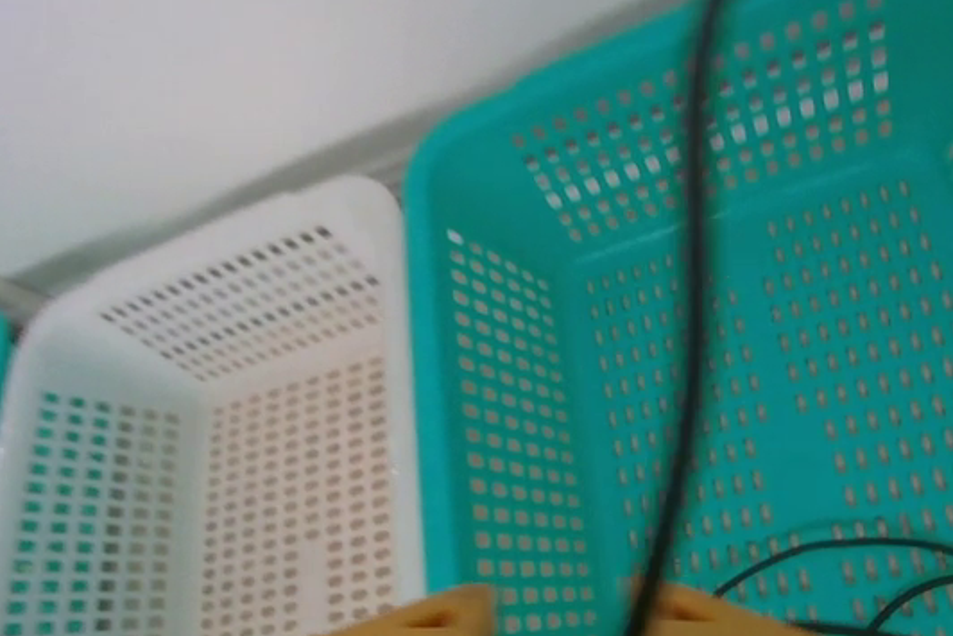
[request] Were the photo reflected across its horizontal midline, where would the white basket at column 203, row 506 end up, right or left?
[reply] left
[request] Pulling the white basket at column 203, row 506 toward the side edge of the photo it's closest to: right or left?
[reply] left
